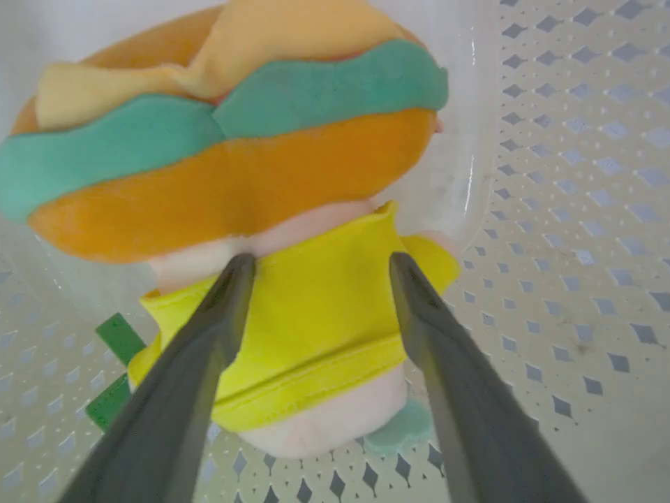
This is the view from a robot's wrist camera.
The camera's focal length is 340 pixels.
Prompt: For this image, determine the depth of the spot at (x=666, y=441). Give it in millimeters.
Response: Somewhere near 102 millimeters.

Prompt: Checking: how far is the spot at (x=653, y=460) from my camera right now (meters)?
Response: That's 0.102 meters.

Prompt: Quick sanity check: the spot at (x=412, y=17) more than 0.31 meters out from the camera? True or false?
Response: false

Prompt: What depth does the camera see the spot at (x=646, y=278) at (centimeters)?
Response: Maybe 12.1 centimeters.

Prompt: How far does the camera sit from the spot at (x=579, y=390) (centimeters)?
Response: Roughly 12.8 centimeters.

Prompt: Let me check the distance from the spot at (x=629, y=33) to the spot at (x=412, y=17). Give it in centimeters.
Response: 8.7 centimeters

